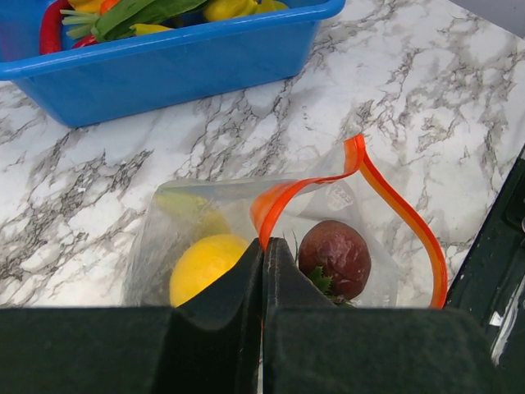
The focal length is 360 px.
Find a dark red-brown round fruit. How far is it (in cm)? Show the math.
Pixel: (333, 249)
Endpoints: (324, 275), (357, 233)
Apparent span = √((357 − 324)² + (275 − 233)²) = 53 px
True span ≈ 4.0 cm
Distance = focal length × true span ÷ apparent span = 360 × 4.0 ÷ 53 = 27.2 cm
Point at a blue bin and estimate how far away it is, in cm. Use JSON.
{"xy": [106, 81], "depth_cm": 37.9}
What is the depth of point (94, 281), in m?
0.363
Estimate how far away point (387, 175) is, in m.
0.451
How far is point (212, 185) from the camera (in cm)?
41.7
